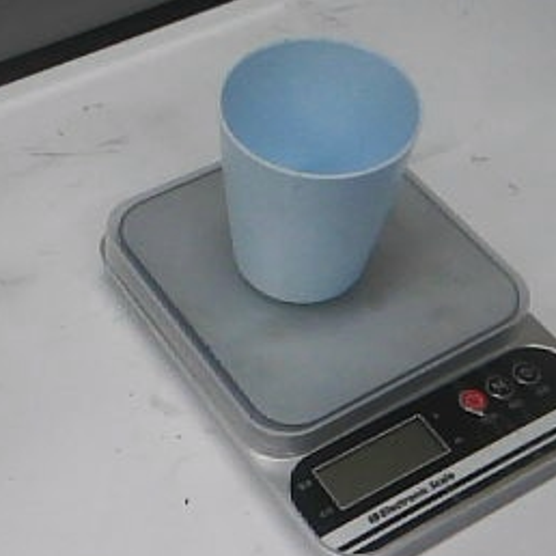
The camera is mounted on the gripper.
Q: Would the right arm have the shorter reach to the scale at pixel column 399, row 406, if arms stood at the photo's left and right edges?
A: Yes.
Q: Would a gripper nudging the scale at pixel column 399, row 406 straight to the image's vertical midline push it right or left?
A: Left.
